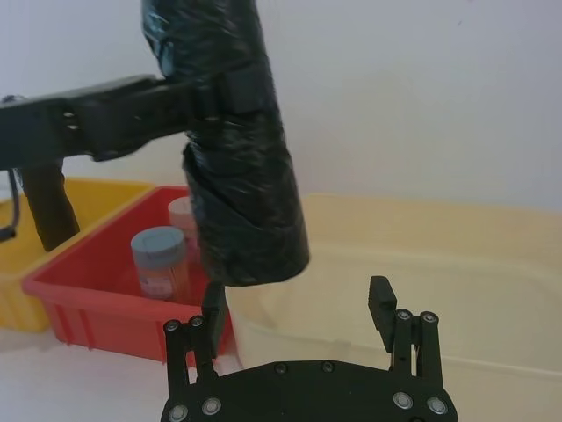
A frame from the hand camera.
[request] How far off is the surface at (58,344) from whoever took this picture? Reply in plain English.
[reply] About 314 millimeters from the camera.
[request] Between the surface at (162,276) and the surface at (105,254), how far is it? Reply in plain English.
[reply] Looks like 104 millimeters.
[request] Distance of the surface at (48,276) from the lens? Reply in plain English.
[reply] About 307 millimeters from the camera.
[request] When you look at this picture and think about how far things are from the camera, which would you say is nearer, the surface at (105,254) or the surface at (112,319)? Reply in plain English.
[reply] The surface at (112,319) is closer.
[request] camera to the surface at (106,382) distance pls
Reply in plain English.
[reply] Around 282 millimeters.
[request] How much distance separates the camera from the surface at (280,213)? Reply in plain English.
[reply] Looks like 175 millimeters.
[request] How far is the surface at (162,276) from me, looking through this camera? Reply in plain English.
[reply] About 316 millimeters from the camera.
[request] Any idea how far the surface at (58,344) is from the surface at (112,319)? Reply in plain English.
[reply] Straight line: 85 millimeters.
